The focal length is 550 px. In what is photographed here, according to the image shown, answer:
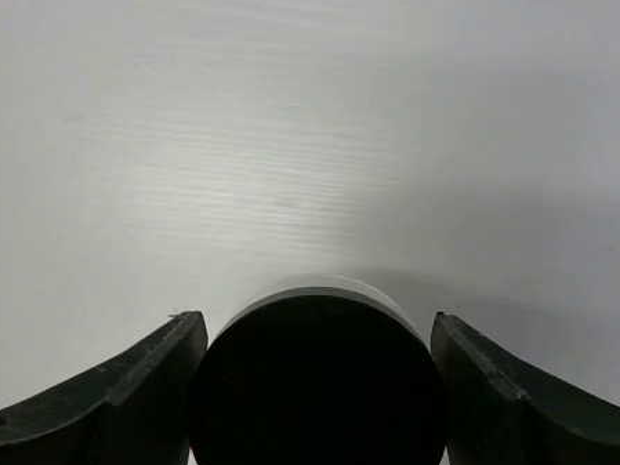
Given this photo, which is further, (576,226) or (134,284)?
(134,284)

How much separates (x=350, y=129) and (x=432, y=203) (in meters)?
0.045

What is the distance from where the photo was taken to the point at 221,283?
0.227 meters

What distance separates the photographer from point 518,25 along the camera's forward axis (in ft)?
0.694

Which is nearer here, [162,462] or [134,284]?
[162,462]

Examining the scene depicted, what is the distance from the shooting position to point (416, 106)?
217 mm

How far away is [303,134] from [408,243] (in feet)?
0.200

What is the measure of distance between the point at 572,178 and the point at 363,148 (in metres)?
0.082

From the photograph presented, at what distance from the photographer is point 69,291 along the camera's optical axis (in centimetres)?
23.5

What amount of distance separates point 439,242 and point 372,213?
2.9cm

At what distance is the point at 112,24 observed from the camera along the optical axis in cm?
22.9

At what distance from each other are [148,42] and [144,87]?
0.74 inches

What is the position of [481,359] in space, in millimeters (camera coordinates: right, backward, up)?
(33, -104, -25)

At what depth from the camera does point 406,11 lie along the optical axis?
21.6 cm

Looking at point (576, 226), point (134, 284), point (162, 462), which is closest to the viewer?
point (162, 462)

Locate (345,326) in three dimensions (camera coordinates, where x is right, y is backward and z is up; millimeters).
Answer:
(8, -119, -21)

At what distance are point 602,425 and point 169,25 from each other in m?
0.215

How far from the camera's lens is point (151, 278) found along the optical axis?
0.756 ft

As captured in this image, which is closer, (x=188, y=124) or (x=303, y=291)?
(x=303, y=291)

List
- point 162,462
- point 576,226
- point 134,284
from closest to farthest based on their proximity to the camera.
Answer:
1. point 162,462
2. point 576,226
3. point 134,284

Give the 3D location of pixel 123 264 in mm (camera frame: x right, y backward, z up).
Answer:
(-79, -232, -14)

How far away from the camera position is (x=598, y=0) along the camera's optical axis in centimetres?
20.8

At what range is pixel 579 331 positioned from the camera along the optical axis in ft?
0.694
